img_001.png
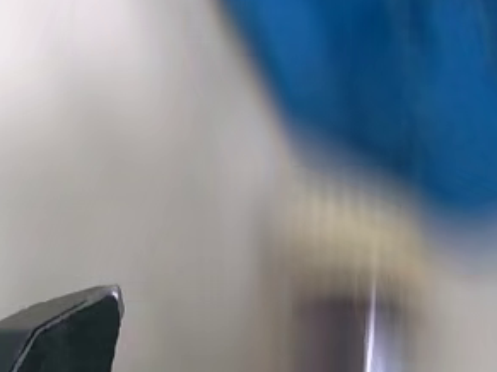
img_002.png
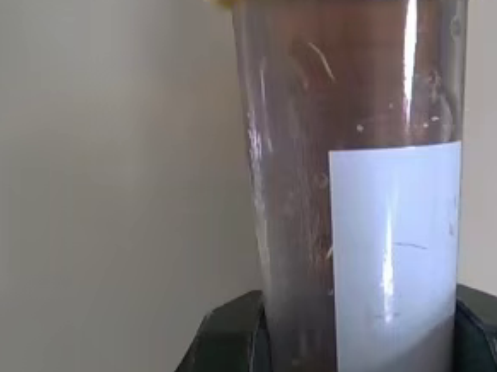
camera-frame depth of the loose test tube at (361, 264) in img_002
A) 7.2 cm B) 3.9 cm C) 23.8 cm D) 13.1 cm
A) 7.2 cm

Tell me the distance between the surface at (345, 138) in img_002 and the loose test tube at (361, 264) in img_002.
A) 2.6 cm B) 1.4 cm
B) 1.4 cm

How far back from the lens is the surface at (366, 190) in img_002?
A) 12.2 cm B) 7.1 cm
B) 7.1 cm

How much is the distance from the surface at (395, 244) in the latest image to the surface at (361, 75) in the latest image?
1.8 cm

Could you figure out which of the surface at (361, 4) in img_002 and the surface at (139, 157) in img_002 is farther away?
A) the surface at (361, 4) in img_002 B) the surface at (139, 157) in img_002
B) the surface at (139, 157) in img_002

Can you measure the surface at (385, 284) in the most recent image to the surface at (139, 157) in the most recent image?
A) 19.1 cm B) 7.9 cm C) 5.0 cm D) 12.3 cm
C) 5.0 cm

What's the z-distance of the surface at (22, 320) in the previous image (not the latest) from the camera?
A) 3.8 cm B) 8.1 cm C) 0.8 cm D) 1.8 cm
B) 8.1 cm

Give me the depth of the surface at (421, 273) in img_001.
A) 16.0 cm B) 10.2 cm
A) 16.0 cm

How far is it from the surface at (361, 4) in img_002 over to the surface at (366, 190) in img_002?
1.9 cm

